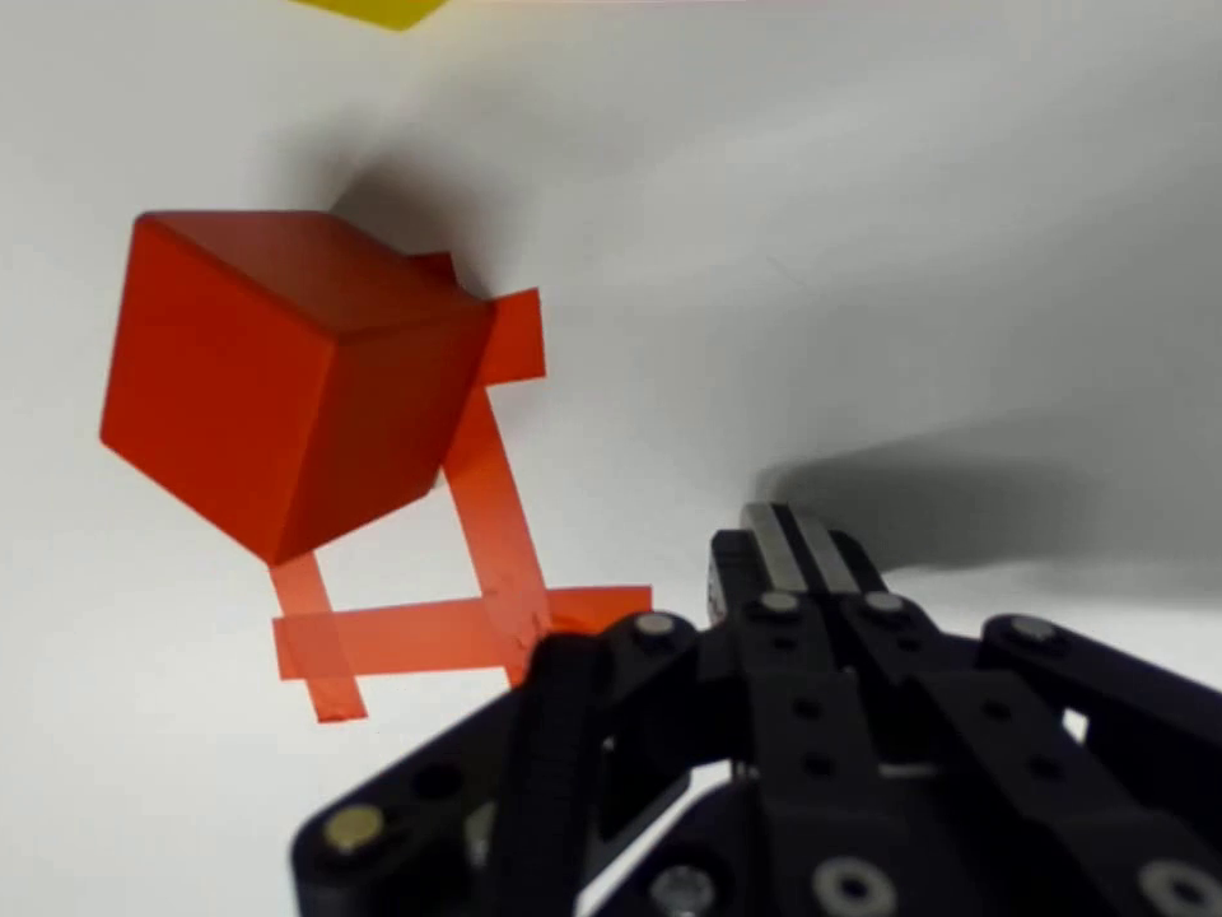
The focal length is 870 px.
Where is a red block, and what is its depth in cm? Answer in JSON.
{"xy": [298, 345], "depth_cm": 14.5}
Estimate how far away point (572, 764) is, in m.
0.092
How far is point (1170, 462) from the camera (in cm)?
14.2
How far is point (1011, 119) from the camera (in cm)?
13.9
